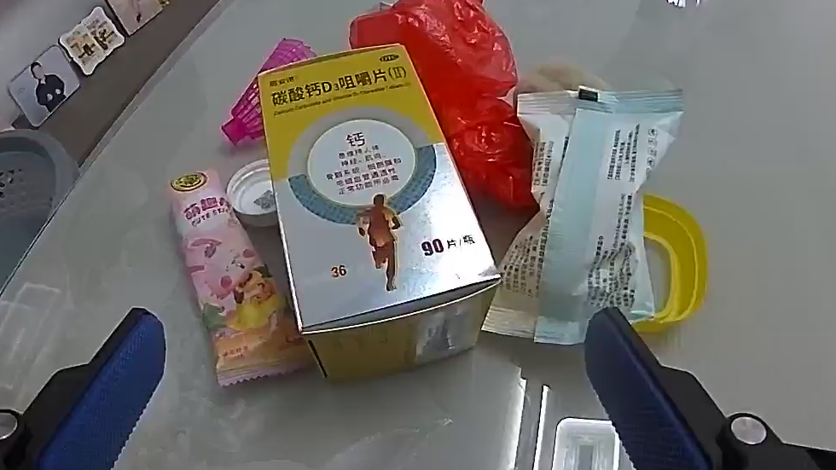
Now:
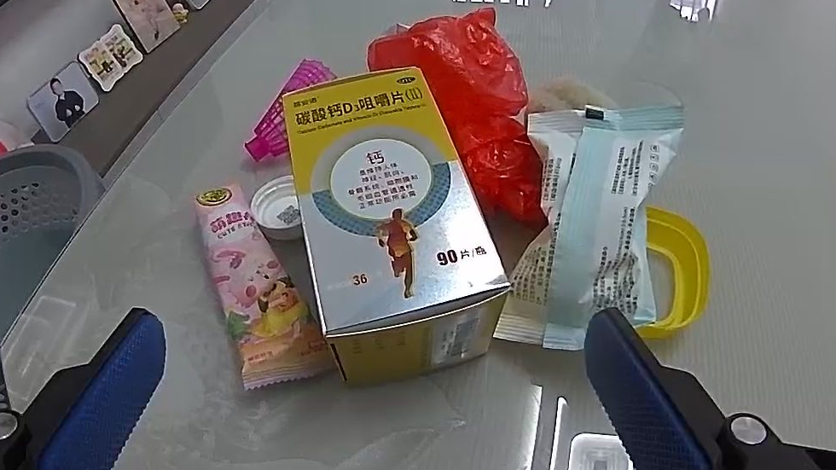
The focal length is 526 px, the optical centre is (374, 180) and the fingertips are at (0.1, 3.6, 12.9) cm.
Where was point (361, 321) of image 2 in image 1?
[341, 316]
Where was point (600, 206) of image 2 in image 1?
[596, 193]
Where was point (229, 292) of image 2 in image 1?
[204, 282]
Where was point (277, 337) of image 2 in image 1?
[254, 330]
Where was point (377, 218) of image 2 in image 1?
[357, 205]
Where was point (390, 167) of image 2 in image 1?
[371, 150]
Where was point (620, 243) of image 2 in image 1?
[617, 232]
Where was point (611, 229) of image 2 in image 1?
[607, 217]
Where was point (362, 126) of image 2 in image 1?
[342, 106]
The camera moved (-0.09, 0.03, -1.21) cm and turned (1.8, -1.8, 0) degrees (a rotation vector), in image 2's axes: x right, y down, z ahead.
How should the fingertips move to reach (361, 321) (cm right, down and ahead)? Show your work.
In image 1: (341, 316)
Lens distortion: small
Corrected for the turn = (341, 316) rotated by (-1.8, 1.8, 0) degrees = (357, 334)
Disparity in y = 334 - 321 = 13 px
Pixels from centre = 334 - 180 = 154 px
Depth = (focal length * move down - pixels from centre * move ahead) / disparity = (526 * 0.03 - 154 * (-1.21)) / 13 = (15.78 - (-186.34)) / 13 = 202.12 / 13 = 15.5 cm
Right of the camera = (x - centre x) * depth / focal length = (361 - 374) * 15.5 / 526 = -0.4 cm
Down from the camera = (y - centre y) * depth / focal length = (321 - 180) * 15.5 / 526 = 4.2 cm
From the fingertips = (right, down, depth) - fingertips = (-0.4, 4.2, 15.5) - (0.1, 3.6, 12.9) = (-0.5, 0.6, 2.6) cm
If I closed now, would that point be between the fingertips? no
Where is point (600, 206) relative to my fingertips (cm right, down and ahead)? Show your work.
In image 1: (596, 193)
Lens distortion: too large to triangulate
Estimated depth ≈ 19.1 cm
Right of the camera ≈ 8.8 cm
Down from the camera ≈ 1.0 cm
From the fingertips = (right, down, depth) - fingertips = (8.8, 1.0, 19.1) - (0.1, 3.6, 12.9) = (8.7, -2.6, 6.2) cm
If I closed now, would that point be between the fingertips? no
